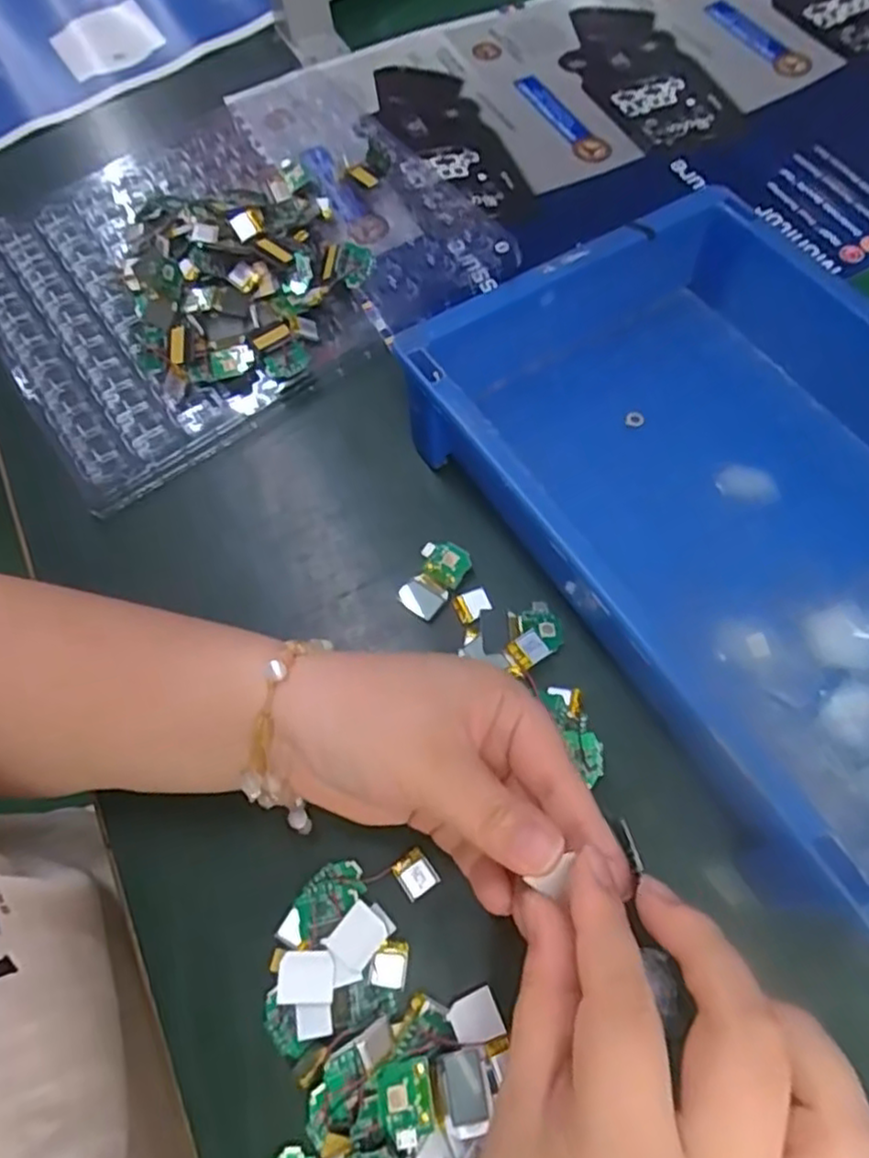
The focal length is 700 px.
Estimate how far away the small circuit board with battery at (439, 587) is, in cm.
34.8
